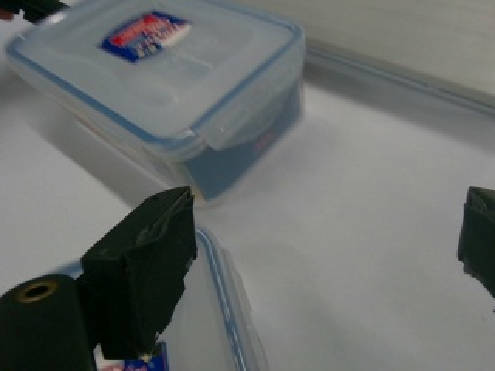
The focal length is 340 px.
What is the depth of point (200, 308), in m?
0.183
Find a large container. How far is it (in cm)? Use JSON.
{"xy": [164, 70], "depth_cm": 19.7}
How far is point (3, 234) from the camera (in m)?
0.226
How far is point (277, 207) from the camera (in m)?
0.216
